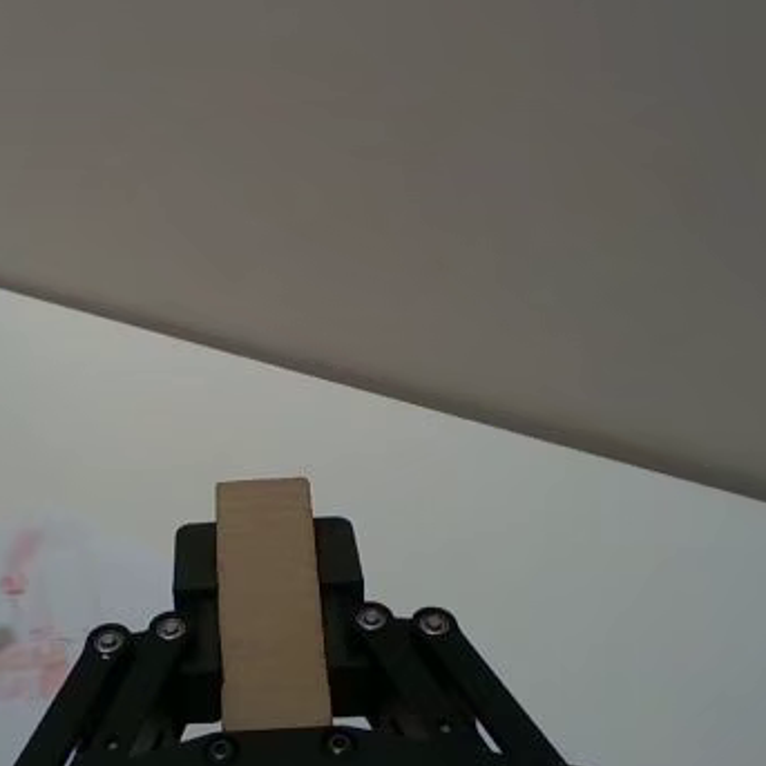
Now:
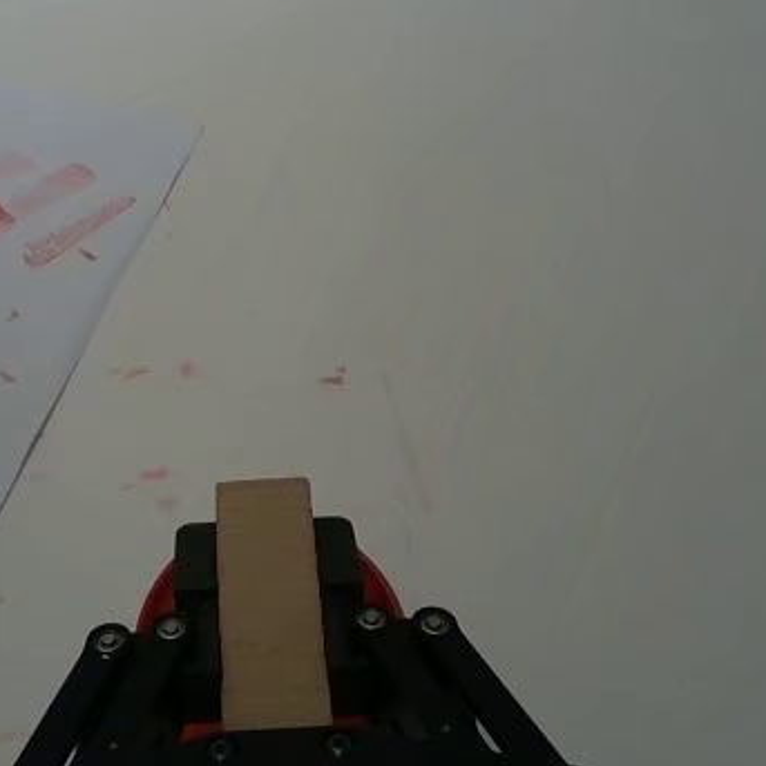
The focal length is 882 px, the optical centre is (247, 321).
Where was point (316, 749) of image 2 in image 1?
on the gripper
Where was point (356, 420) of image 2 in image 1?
out of view
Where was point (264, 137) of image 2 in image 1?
out of view
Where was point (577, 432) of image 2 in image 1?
out of view
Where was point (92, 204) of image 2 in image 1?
out of view
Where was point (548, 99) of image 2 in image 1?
out of view
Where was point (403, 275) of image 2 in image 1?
out of view
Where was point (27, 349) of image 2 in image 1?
out of view
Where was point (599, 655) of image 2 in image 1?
out of view
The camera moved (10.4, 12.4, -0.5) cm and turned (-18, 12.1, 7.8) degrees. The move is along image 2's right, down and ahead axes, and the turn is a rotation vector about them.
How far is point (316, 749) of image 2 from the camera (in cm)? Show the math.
Same point in image 1: it moves with the camera, so can't triangulate
Depth by eye ≈ 10.8 cm
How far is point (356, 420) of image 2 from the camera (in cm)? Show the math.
Same point in image 1: out of view, so can't triangulate
Depth by eye ≈ 26.1 cm
